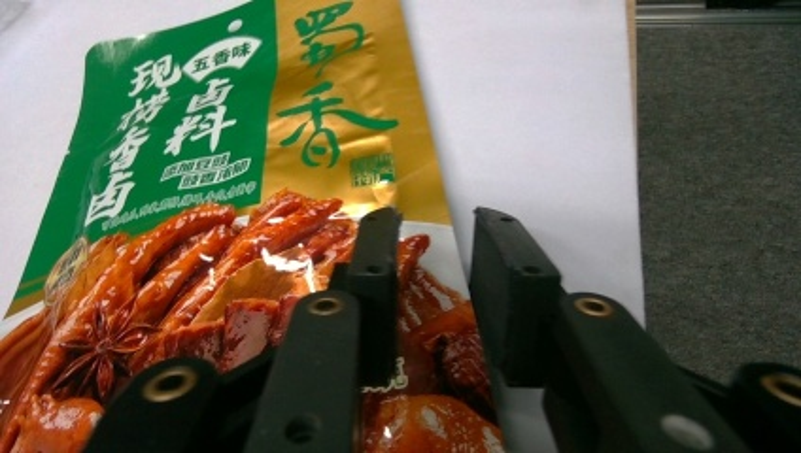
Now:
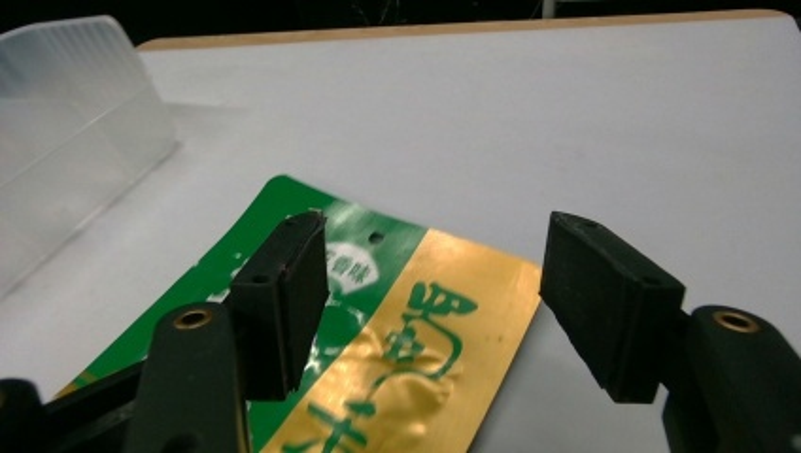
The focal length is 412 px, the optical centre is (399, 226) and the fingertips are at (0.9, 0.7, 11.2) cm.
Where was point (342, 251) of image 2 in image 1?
[213, 51]
